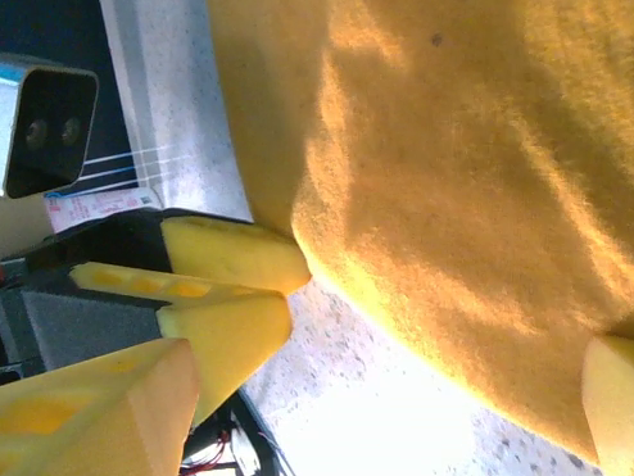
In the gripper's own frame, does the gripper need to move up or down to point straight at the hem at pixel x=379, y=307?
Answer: Down
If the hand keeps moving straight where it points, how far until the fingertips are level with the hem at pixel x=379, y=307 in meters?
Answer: Approximately 0.043 m
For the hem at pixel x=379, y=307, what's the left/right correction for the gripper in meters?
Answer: 0.002 m to the left
